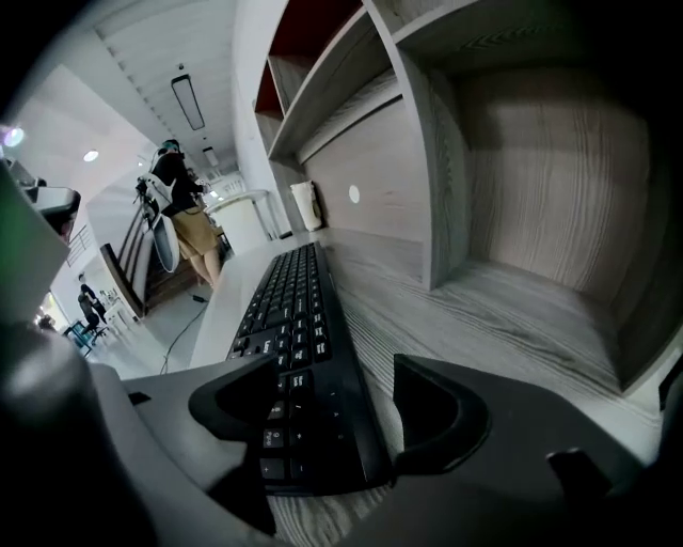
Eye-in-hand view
Find the real distance, not the image one, between the point at [259, 313] and the keyboard at [295, 311].
(a) 7.0 cm
(b) 19.4 cm
(c) 4.2 cm
(d) 11.7 cm
(c) 4.2 cm
How big is the depth gap between the keyboard at [295, 311] and the point at [384, 402]?
(a) 3.1 cm
(b) 6.1 cm
(c) 4.4 cm
(c) 4.4 cm
Distance of the point at [276, 317] relative to the point at [384, 393]?
(a) 11.2 cm
(b) 16.9 cm
(a) 11.2 cm
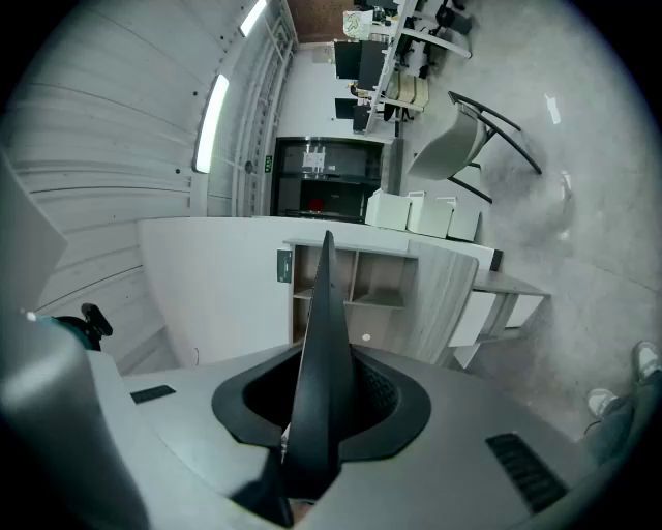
Find the real distance, not the image one, between the point at [324, 154] and the point at [271, 285].
(a) 114.4 cm
(b) 319.1 cm
(c) 533.0 cm
(d) 191.1 cm
(b) 319.1 cm
How big is the depth gap between the point at [209, 154] and the point at [411, 277]?
(a) 20.6 cm
(b) 44.8 cm
(c) 9.5 cm
(b) 44.8 cm
Distance of the point at [309, 147] relative to the point at [411, 277]?
(a) 3404.7 cm
(b) 347.7 cm
(c) 1591.5 cm
(d) 743.9 cm
(b) 347.7 cm
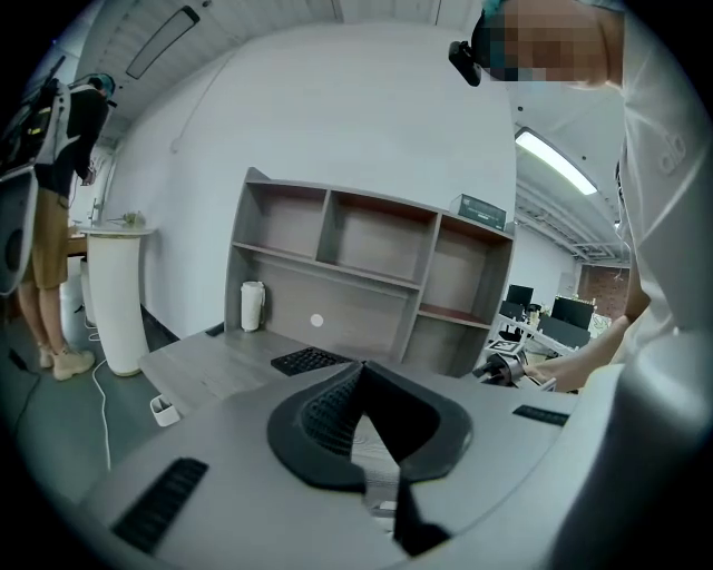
Find the real distance, not the image one, between the point at [446, 193] and the point at [399, 148].
(a) 8.0 cm
(b) 13.8 cm
(c) 23.8 cm
(d) 41.0 cm
(c) 23.8 cm
Distance of the point at [370, 264] relative to the point at [475, 312]?
(a) 7.2 cm
(b) 41.7 cm
(c) 12.9 cm
(d) 23.2 cm
(b) 41.7 cm
